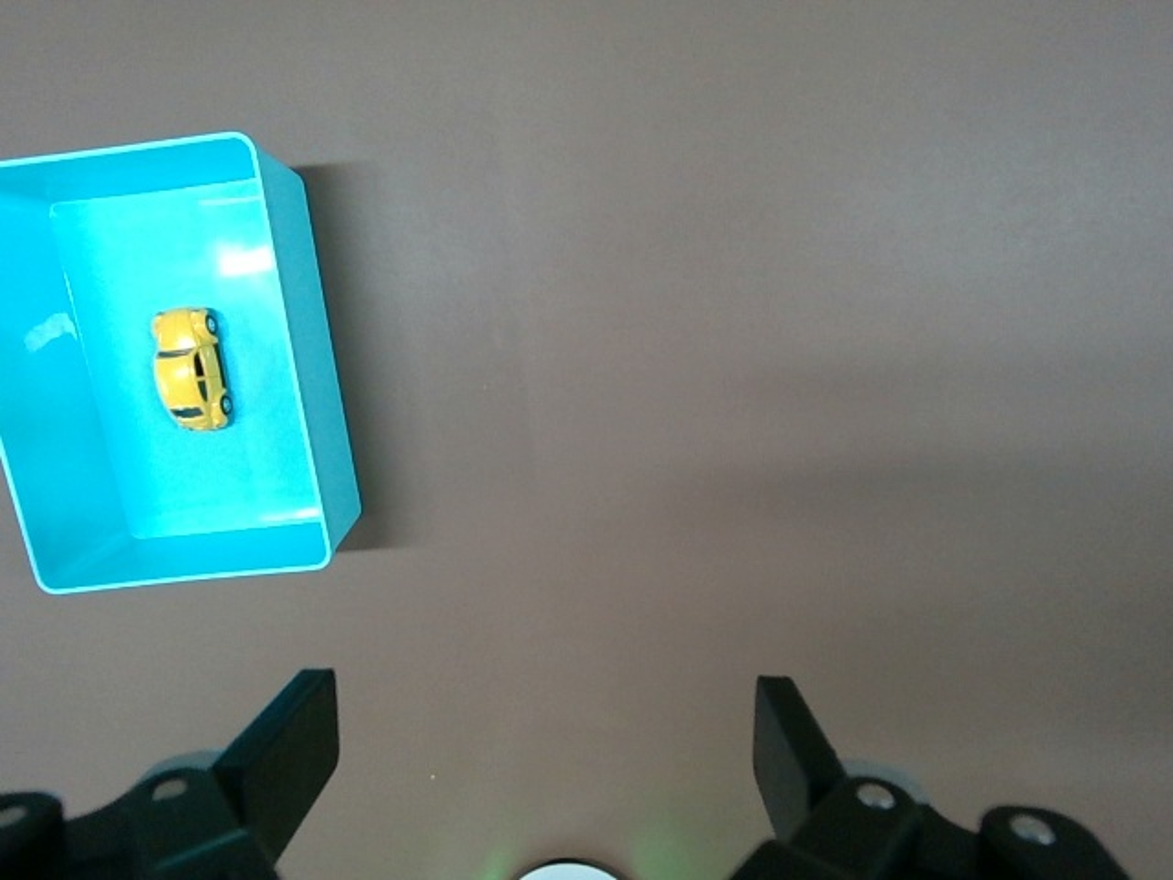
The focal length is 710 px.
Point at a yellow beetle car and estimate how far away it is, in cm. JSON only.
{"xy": [189, 367], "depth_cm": 58.8}
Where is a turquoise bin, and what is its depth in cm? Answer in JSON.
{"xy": [120, 233], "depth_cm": 59.8}
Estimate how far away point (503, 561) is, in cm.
65.1
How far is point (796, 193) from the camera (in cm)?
57.8
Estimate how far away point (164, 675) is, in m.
0.682
